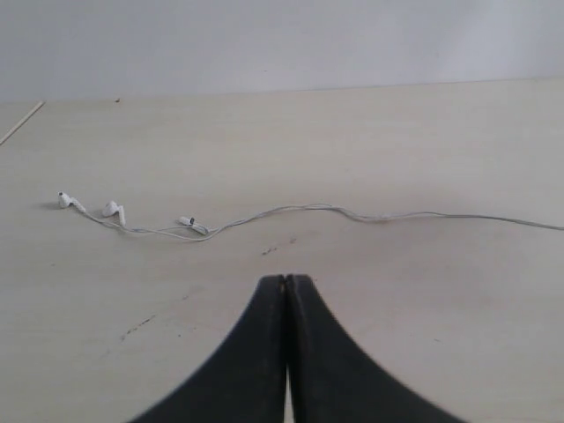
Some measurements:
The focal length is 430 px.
sensor-to-spot at pixel (531,55) distance:
0.649 m
the earbuds seen at (114,208) depth from viewpoint:
0.453 m
closer one (the spot at pixel (181,391), the spot at pixel (392,188)):
The spot at pixel (181,391)
Euclidean distance the spot at pixel (181,391) to the earbuds seen at (114,208):
0.418 m
the spot at pixel (551,229) vs the spot at pixel (557,76) nearer camera:
The spot at pixel (551,229)
depth reading for the spot at pixel (63,25):
0.623 m
depth to the spot at pixel (211,195):
0.468 m
